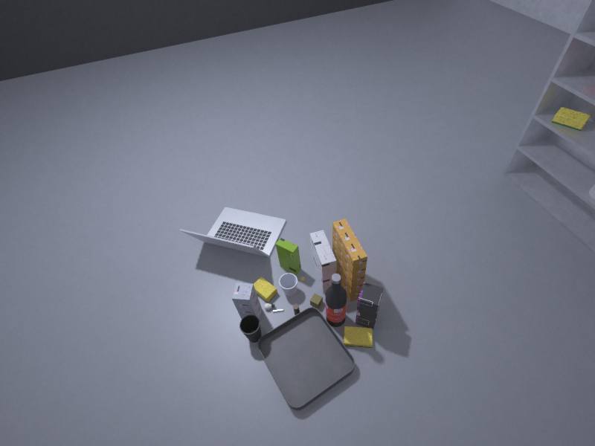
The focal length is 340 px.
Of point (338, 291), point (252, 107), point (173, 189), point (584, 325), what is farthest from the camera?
point (252, 107)

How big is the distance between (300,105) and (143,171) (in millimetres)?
1139

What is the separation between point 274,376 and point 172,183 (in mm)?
1248

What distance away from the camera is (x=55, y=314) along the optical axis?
143.1 centimetres

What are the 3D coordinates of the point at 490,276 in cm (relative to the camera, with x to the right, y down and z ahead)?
(79.6, 21.9, 138.3)

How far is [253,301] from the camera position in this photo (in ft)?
4.084

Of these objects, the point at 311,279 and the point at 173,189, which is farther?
the point at 173,189

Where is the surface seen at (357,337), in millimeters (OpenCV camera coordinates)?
(221, 424, 1236)

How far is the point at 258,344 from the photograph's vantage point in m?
1.236

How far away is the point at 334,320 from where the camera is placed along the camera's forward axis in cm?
124.9

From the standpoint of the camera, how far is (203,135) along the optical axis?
2.226m

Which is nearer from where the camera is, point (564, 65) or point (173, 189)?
point (564, 65)

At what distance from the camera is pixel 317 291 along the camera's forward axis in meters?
1.403

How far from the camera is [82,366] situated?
127.4 cm

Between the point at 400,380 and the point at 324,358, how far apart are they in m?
0.268

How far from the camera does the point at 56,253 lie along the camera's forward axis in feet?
5.428

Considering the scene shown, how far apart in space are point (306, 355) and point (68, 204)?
1.590 m
